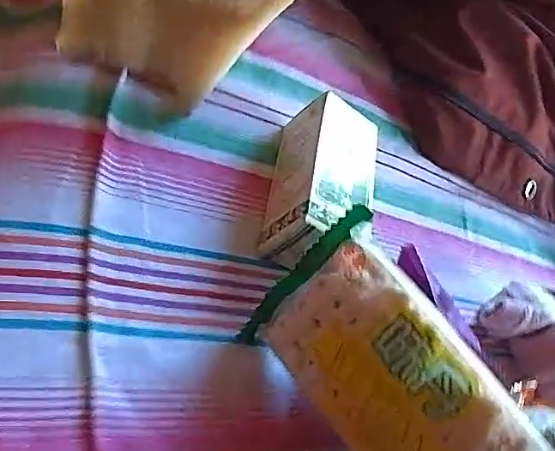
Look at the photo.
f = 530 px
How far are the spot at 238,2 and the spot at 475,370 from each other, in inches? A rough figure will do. Around 6 inches, point to point.
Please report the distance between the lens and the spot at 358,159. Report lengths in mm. Its depth is about 212 millimetres.
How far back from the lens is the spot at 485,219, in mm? That's 316 millimetres.
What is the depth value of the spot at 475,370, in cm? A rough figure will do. It's roughly 14 centimetres from the lens.
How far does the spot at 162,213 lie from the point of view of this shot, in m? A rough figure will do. Roughly 0.18 metres.
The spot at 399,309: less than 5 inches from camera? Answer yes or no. no
